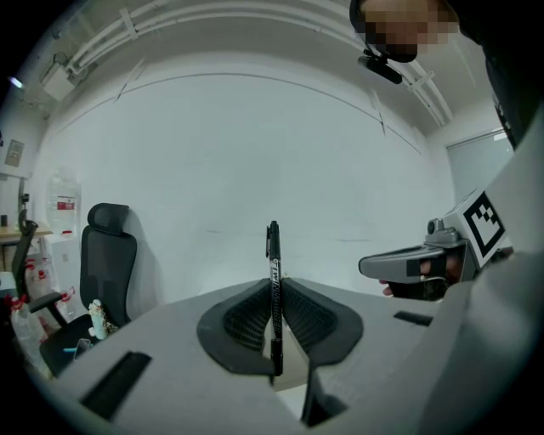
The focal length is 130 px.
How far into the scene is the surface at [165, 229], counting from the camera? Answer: 56.2 cm.
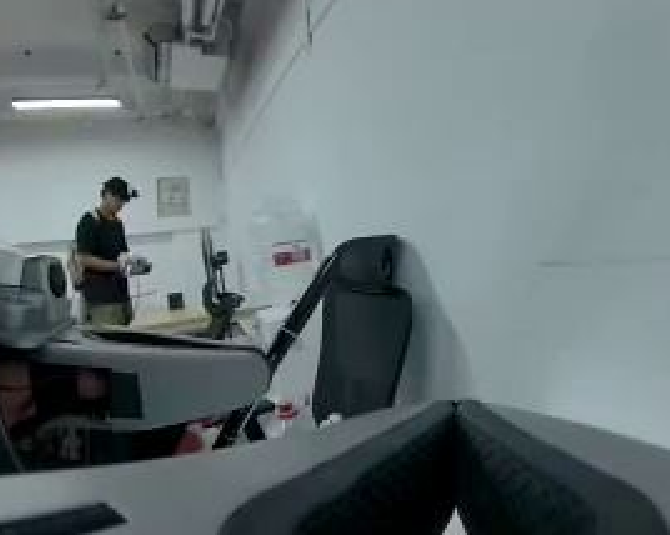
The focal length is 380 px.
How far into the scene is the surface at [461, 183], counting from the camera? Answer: 83.6 cm.
